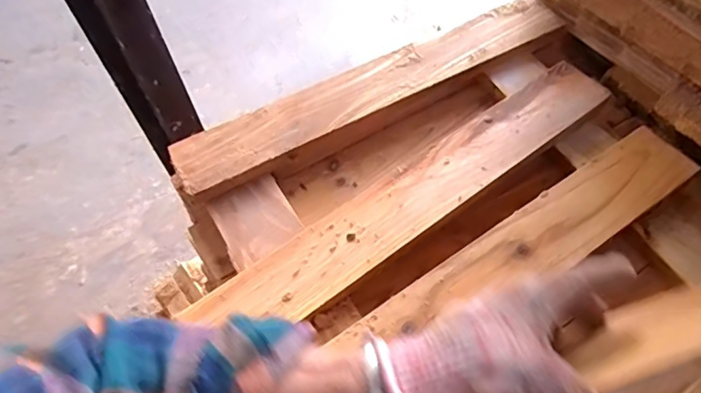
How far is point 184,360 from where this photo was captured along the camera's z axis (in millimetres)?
304

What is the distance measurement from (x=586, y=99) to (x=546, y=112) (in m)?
0.050

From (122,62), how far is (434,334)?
1.011 metres

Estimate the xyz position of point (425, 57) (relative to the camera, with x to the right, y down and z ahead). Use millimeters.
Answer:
(87, -161, 601)

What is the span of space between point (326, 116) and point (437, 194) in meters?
0.154

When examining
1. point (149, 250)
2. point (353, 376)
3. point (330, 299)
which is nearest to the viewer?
point (353, 376)

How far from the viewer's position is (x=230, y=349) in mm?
301

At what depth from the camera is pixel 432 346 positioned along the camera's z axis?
0.298m

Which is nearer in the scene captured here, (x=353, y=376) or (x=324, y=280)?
(x=353, y=376)

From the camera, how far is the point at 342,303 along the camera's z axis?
471mm

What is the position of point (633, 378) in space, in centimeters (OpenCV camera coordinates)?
(16.8, 10.8, 29.9)

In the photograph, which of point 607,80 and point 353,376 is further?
point 607,80

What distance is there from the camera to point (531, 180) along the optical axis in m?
0.561

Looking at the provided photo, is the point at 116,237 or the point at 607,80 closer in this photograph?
the point at 607,80

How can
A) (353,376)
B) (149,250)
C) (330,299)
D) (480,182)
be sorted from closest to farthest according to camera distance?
1. (353,376)
2. (330,299)
3. (480,182)
4. (149,250)

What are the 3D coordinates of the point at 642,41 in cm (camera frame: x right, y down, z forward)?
(31.5, -16.7, 54.2)

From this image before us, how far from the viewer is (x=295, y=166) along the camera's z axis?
1.870 feet

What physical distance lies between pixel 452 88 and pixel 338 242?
25.7 cm

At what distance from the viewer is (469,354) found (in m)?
0.287

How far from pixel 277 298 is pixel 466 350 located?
0.210 metres

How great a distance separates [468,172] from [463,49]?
178 mm

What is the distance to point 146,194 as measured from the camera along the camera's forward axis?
7.717 feet

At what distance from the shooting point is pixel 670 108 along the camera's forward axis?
0.531m
